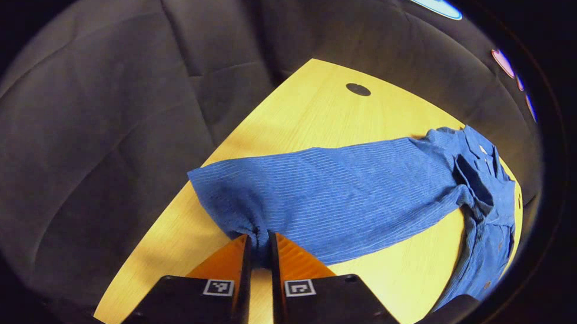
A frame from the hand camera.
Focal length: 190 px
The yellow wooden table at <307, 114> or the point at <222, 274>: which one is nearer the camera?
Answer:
point at <222, 274>
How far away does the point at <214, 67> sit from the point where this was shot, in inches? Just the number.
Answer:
17.5
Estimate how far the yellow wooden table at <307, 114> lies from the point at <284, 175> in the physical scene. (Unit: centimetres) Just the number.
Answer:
12.6
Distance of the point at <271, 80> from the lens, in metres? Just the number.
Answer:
0.601
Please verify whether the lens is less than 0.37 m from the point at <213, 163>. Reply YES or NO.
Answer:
YES
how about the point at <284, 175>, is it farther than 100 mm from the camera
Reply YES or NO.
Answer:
YES
